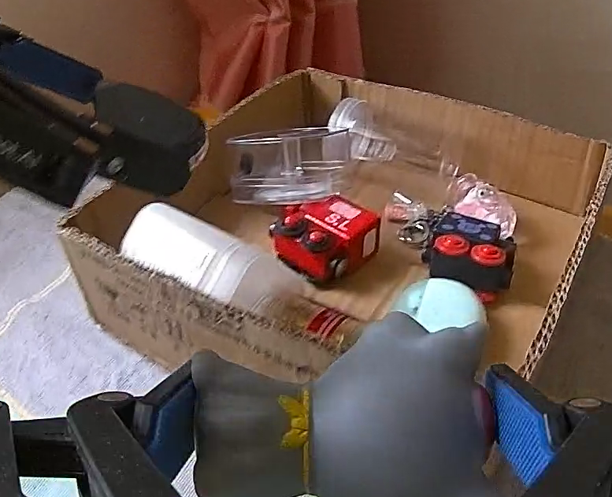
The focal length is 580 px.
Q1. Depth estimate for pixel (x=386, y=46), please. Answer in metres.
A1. 1.002

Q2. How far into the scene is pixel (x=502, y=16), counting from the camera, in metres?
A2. 0.842

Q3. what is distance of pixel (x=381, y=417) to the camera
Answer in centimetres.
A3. 11.4

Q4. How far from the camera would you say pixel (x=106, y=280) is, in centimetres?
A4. 29.9

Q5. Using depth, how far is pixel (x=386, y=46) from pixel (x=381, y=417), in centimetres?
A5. 98.1

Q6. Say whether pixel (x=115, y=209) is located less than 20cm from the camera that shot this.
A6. No.

